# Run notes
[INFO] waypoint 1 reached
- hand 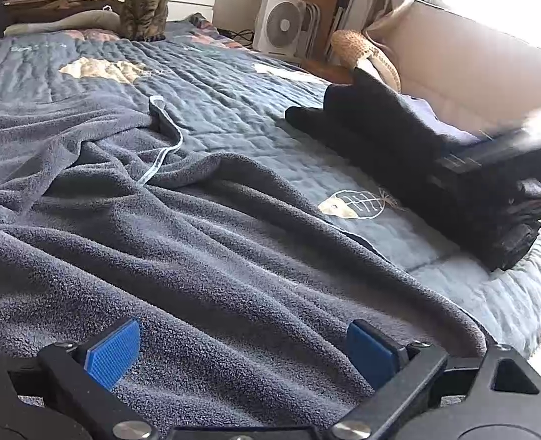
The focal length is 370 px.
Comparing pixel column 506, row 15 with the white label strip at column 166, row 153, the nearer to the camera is the white label strip at column 166, row 153.
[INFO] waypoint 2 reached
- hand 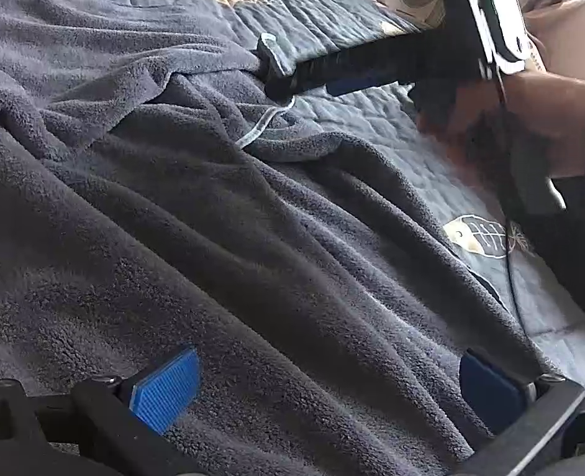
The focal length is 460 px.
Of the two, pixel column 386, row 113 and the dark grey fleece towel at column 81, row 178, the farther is pixel column 386, row 113.
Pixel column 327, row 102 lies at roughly 51.4 cm from the camera.
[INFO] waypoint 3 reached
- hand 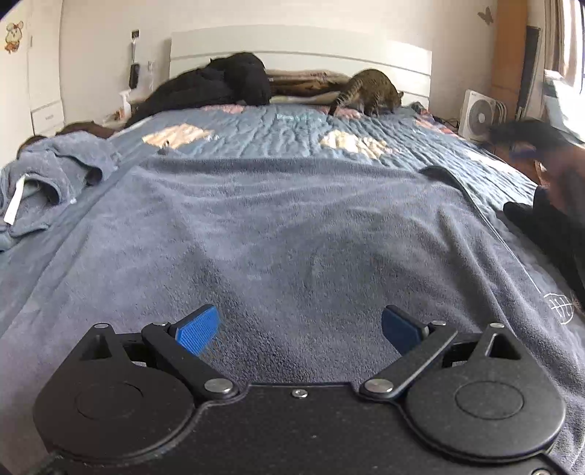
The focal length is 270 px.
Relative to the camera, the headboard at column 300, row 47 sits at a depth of 132.3 cm.
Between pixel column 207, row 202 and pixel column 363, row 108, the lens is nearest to pixel column 207, row 202.
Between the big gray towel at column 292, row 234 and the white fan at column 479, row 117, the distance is 174.0 cm.
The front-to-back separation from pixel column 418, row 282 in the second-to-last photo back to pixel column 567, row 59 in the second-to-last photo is 108.7 cm.
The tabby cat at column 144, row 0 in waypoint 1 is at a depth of 109.5 cm.
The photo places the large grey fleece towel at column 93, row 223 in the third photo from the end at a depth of 25.7 cm.
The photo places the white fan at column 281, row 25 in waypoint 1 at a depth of 175.0 cm.
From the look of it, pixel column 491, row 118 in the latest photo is 134.5 cm from the camera.
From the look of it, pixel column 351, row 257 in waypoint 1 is 31.8 cm from the camera.
